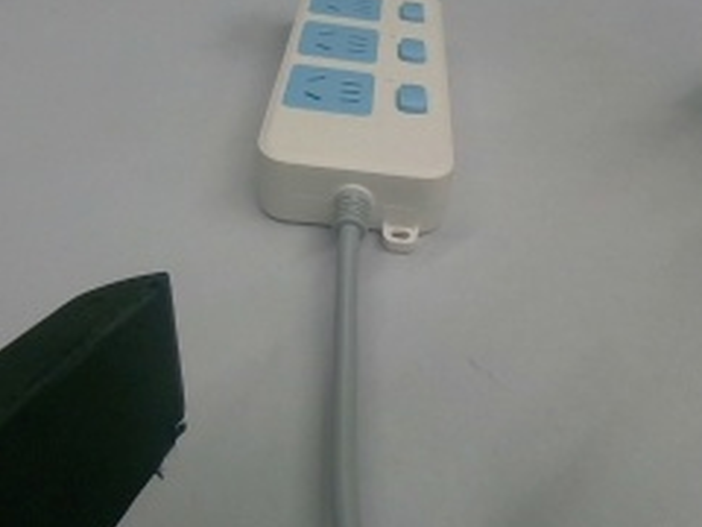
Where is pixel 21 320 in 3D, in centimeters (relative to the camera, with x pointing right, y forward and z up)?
(-9.8, 20.5, -1.7)

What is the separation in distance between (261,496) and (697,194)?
23.0 centimetres

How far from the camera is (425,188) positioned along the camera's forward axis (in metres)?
0.225

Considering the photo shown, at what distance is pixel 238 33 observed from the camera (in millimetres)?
343

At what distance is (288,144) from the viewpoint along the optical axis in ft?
0.751

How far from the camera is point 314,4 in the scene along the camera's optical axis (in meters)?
0.313

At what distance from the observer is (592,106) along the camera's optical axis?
12.71 inches

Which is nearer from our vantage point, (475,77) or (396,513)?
(396,513)

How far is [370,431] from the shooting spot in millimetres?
184

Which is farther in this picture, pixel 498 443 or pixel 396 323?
pixel 396 323

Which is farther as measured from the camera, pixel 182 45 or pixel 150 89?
pixel 182 45

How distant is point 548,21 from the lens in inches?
15.43

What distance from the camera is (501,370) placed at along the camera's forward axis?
7.94 inches

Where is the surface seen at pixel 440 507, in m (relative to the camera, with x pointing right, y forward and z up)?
(0.024, 0.170, -0.066)

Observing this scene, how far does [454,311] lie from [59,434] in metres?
0.163

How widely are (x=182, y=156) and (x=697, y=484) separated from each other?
0.722ft

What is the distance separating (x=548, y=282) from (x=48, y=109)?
218 mm

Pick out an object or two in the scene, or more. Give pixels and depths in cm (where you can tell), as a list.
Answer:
- power strip [352,89]: 25.9 cm
- cable [349,385]
